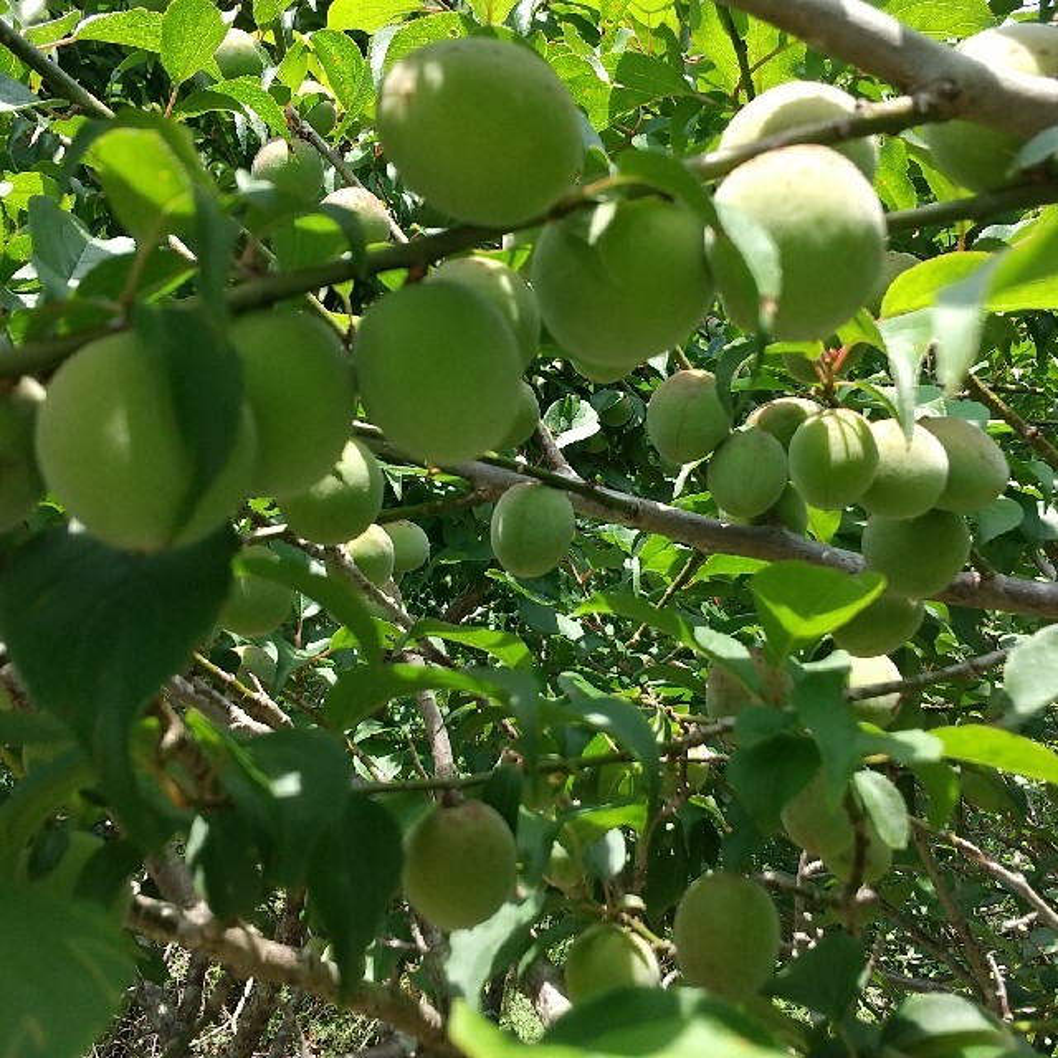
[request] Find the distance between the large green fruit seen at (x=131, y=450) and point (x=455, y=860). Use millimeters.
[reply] 149
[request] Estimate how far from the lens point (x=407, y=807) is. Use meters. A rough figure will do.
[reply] 0.45
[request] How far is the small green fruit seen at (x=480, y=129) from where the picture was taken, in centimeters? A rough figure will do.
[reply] 35
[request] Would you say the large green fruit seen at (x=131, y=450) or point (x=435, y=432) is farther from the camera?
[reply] point (x=435, y=432)
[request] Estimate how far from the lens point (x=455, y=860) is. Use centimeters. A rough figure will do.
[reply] 42
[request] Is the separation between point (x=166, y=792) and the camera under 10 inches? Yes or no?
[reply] No
